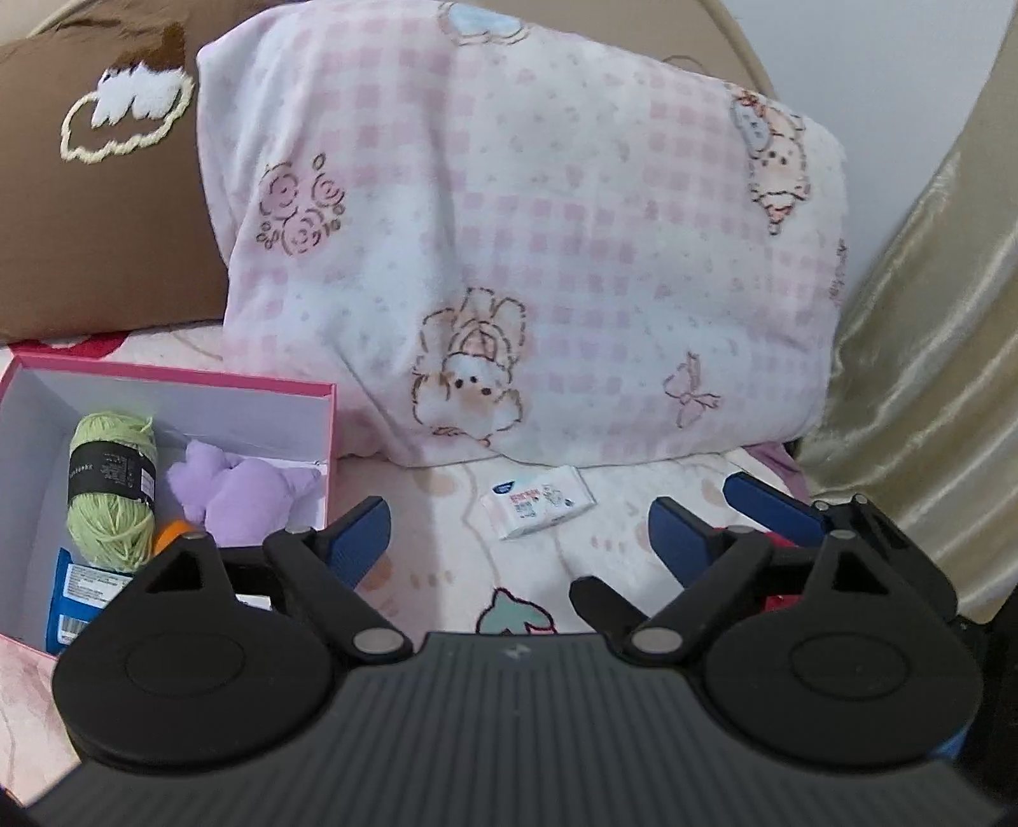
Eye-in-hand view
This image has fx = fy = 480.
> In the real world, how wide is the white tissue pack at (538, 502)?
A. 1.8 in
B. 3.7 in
A.
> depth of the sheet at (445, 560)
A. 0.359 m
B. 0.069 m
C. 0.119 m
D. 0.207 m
A.
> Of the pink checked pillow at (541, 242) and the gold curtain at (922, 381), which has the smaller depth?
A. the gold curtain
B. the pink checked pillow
B.
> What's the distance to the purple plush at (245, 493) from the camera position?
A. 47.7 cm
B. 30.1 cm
B.
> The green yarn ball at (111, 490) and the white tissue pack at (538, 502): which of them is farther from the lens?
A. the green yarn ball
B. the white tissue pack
B.
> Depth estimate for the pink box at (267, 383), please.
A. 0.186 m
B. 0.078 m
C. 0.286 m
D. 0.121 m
C.
